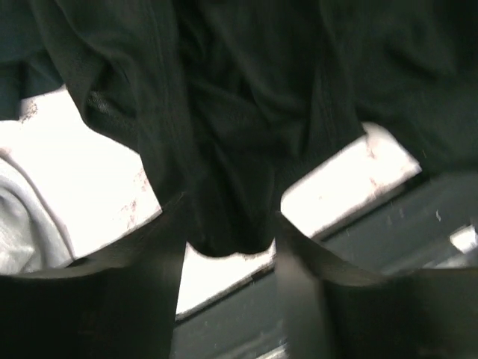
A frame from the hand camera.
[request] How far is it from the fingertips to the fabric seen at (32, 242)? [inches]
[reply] Roughly 5.4 inches.
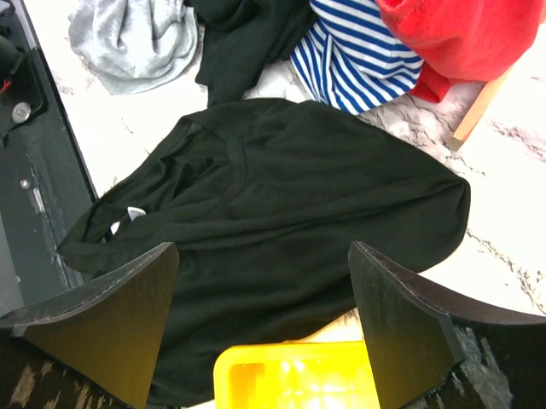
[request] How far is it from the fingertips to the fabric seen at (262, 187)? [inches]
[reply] Roughly 6.0 inches.
